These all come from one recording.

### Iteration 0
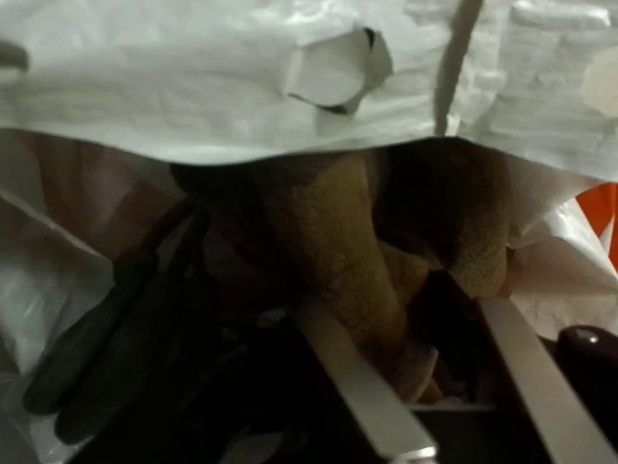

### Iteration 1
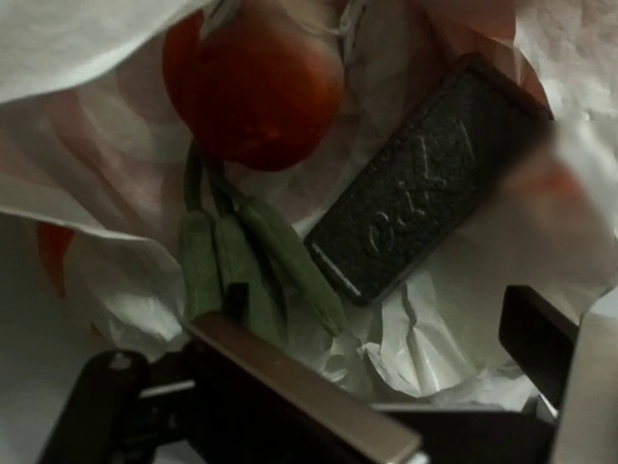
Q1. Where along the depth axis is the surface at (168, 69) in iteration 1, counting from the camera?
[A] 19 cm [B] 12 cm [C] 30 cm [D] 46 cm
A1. A

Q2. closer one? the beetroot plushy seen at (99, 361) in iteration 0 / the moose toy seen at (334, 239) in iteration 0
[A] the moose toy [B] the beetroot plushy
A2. A

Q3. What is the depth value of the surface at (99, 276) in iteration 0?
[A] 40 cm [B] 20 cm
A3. B

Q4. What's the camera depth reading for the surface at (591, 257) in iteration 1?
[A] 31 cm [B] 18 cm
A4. B

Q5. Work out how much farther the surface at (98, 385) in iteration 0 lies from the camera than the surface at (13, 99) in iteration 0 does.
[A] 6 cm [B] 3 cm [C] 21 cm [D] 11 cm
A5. D

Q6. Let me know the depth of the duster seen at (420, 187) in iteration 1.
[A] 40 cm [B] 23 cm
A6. B

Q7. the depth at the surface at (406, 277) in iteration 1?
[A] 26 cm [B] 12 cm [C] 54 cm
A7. A

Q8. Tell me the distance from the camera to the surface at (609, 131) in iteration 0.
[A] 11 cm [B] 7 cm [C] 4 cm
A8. A

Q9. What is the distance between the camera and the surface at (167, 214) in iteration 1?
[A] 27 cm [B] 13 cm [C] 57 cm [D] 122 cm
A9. A

